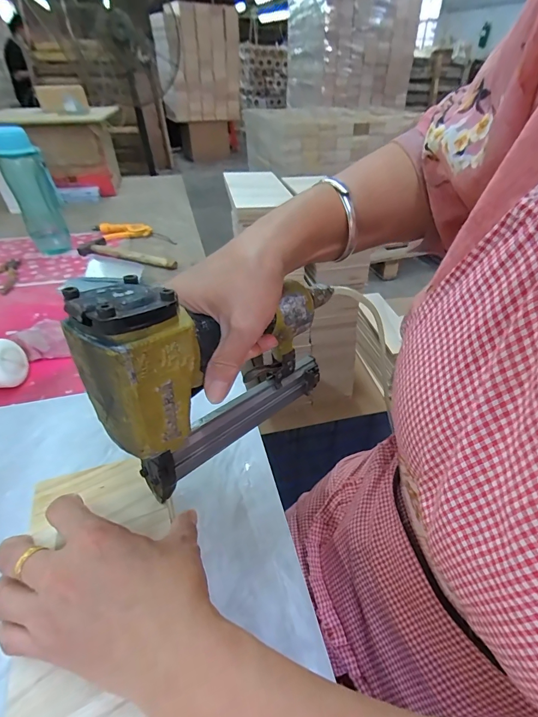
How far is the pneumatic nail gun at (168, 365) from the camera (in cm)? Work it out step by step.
Endpoints: (61, 294), (333, 294)
Real span ≈ 21.6 cm
Span in pixels = 333 − 61 = 272 px
Focal length ≈ 360 px
Distance = focal length × real span / span in pixels = 360 × 21.6 / 272 = 28.6 cm
